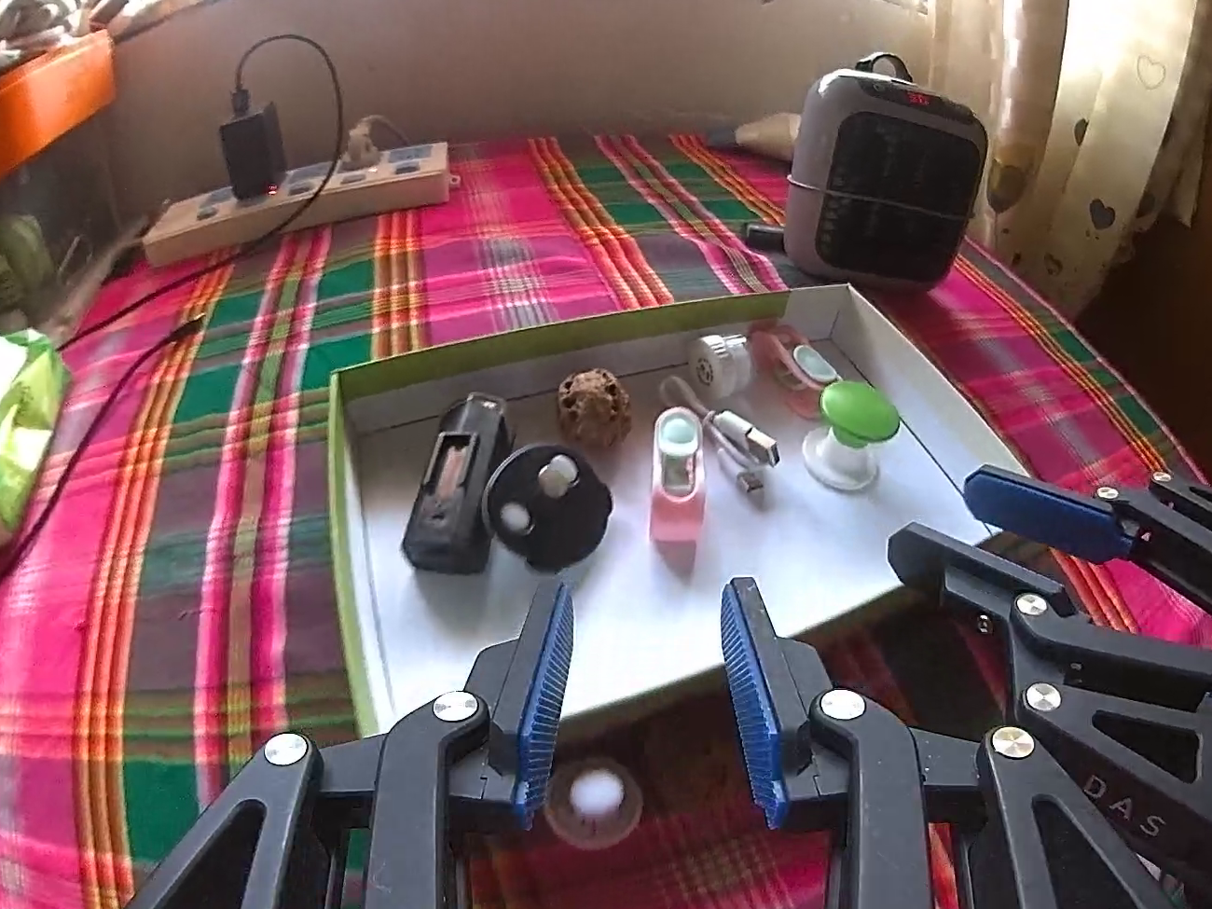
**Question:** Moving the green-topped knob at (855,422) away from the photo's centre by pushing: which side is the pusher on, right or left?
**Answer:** Left

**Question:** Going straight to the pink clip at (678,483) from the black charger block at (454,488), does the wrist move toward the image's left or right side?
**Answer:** Right

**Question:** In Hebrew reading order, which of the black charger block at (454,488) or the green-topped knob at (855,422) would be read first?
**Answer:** The green-topped knob

